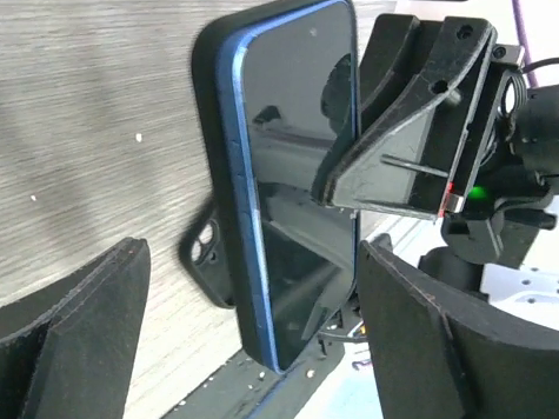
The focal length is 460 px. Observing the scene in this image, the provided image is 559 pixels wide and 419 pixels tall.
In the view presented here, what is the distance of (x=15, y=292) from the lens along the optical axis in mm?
236

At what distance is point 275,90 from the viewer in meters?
0.145

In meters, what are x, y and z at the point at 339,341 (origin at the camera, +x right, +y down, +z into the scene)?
(0.066, 0.146, 0.520)

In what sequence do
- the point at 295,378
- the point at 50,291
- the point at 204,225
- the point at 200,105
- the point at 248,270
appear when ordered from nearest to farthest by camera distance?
the point at 50,291 → the point at 200,105 → the point at 248,270 → the point at 204,225 → the point at 295,378

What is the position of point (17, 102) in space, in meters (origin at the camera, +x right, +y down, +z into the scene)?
(-0.138, -0.056, 0.234)

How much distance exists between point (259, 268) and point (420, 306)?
8.2cm

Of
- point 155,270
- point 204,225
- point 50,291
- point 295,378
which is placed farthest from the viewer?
point 295,378

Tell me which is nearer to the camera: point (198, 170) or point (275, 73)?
point (275, 73)

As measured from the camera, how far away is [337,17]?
160 mm

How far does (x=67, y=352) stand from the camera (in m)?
0.084

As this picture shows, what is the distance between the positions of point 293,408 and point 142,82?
1.084 feet

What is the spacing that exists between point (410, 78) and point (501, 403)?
0.661 feet

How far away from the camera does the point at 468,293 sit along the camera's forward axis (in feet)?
1.495

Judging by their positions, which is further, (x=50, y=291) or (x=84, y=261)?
(x=84, y=261)

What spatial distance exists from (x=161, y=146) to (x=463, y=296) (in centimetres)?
25.5

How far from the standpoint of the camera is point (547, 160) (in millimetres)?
274

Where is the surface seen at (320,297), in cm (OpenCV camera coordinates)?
(1.9, 4.0, 21.7)

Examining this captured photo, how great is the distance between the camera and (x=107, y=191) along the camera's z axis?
0.280 metres

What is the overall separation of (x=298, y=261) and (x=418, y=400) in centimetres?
9.8

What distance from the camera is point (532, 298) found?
42.6 centimetres

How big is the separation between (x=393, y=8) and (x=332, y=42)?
55.6 centimetres

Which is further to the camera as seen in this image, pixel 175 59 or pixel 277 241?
pixel 175 59

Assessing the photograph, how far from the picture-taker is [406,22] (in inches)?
9.42
